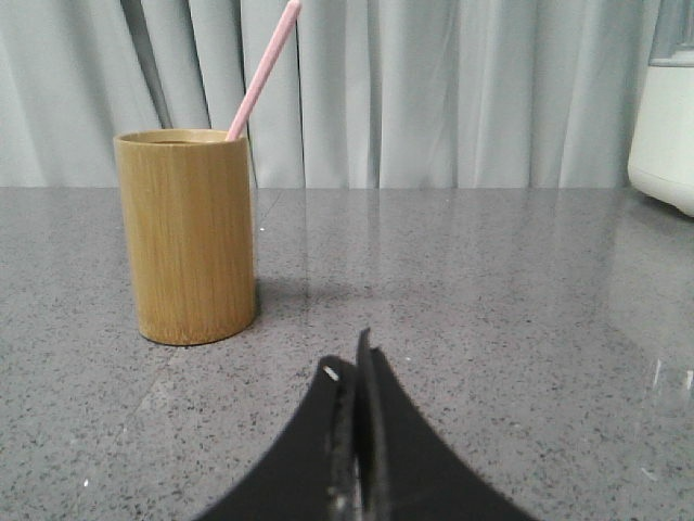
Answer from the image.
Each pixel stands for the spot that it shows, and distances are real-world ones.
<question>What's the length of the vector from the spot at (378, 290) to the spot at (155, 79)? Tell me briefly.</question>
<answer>Straight line: 0.491 m.</answer>
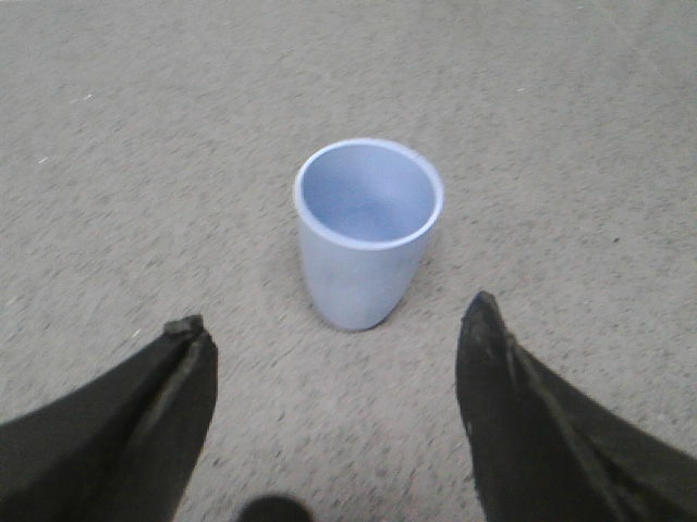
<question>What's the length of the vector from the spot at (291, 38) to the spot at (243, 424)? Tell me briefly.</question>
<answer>Straight line: 0.411 m.</answer>
